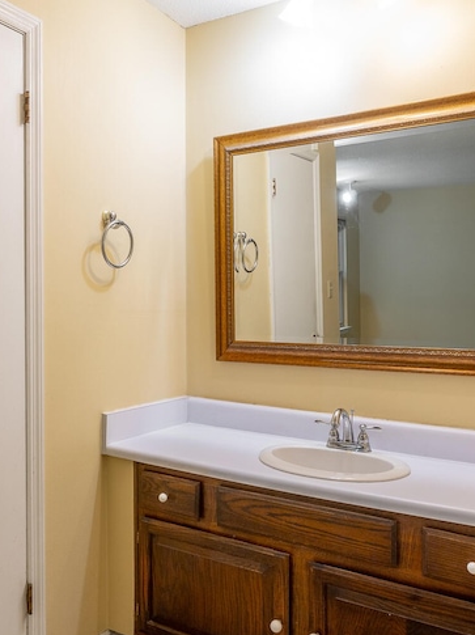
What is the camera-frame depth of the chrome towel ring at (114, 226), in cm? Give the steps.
Edge pixels: (116, 213), (111, 269)
Actual span across the line of sight ≈ 20.6 cm
Span in the image = √((116 − 111)² + (269 − 213)²) = 56 px
Focal length ≈ 620 px
Distance = focal length × actual span / span in the image = 620 × 20.6 / 56 = 228.1 cm
